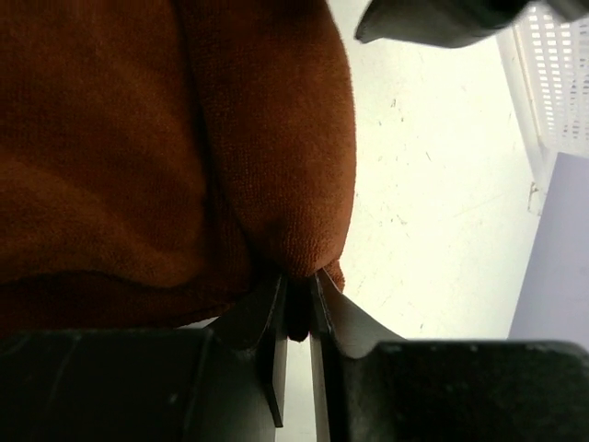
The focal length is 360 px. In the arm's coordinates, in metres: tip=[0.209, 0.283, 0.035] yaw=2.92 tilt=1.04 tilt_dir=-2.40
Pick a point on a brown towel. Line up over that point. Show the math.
Brown towel: at (177, 133)
Spot straight below the gripper: (262, 262)
Offset right in the picture ≈ -0.043 m
Offset up in the picture ≈ 0.052 m
Picture right, in the arm's axes = (cos(yaw), sin(yaw)) = (cos(2.92), sin(2.92)) = (-0.976, 0.220)
Picture up, in the arm's axes = (-sin(yaw), cos(yaw)) = (-0.220, -0.976)
Move = offset right · picture right + offset up · picture up = -0.043 · (-0.976, 0.220) + 0.052 · (-0.220, -0.976) = (0.031, -0.060) m
Target = tip + move = (0.209, 0.283) + (0.031, -0.060) = (0.240, 0.223) m
Length of the move = √(0.031² + (-0.060)²) = 0.068 m
Lined up before the move (within 0.02 m)? 0.068 ≥ 0.02, so no
